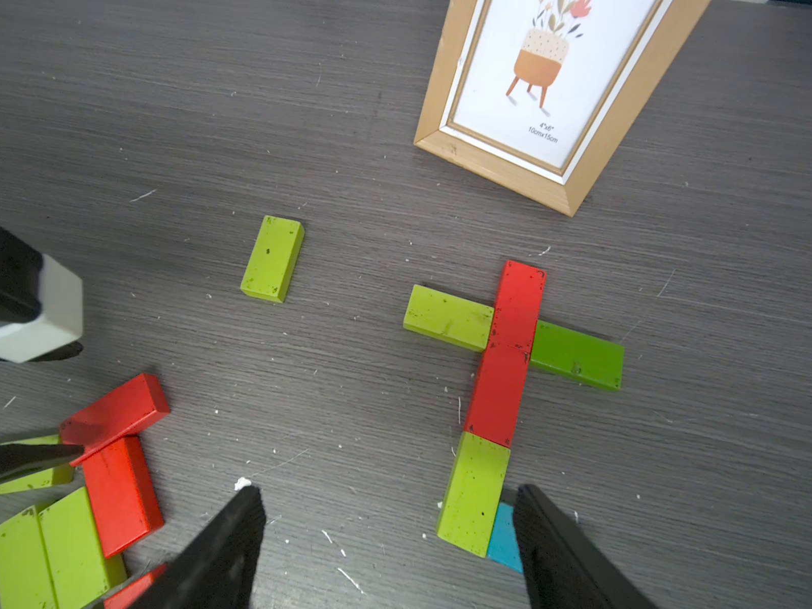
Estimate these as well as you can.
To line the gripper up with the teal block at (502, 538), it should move 0.062 m right and 0.113 m down.
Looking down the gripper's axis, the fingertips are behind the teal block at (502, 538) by 0.059 m.
